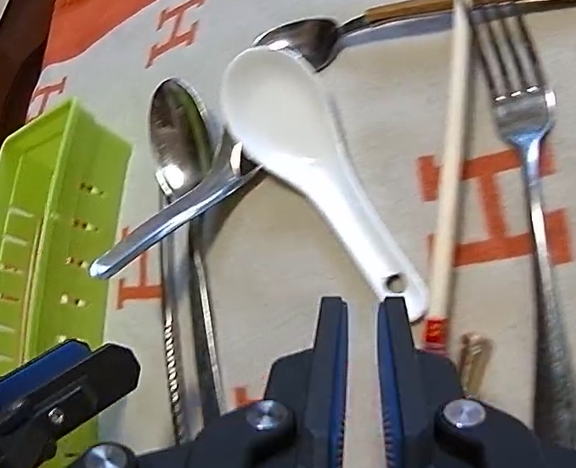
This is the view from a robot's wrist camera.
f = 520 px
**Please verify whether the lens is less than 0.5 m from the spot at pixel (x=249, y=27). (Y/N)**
Y.

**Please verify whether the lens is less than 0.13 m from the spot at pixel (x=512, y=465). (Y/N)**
Y.

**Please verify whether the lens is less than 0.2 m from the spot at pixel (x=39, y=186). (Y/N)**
N.

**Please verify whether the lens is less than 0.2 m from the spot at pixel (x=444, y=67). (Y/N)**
Y.

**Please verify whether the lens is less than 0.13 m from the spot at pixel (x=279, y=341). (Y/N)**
N.

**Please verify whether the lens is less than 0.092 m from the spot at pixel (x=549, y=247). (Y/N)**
N.

